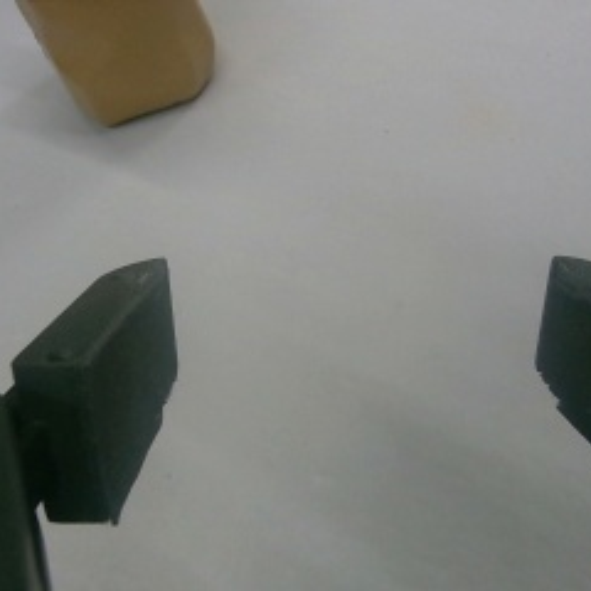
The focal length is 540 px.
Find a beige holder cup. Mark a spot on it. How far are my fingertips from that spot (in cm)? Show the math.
Where the fingertips would meet: pixel (361, 336), depth ≈ 11.2 cm
Beige holder cup: pixel (129, 48), depth ≈ 20.6 cm
Forward = object depth - fingertip depth = 20.6 - 11.2 = 9.4 cm
Right of the fingertips ≈ -8.2 cm
Down from the fingertips ≈ -10.5 cm
Total distance = √(forward² + right² + down²) = √(9.4² + (-8.2)² + (-10.5)²) = 16.3 cm
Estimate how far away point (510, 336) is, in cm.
15.7
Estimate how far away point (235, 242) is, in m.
0.189
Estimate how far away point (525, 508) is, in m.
0.130
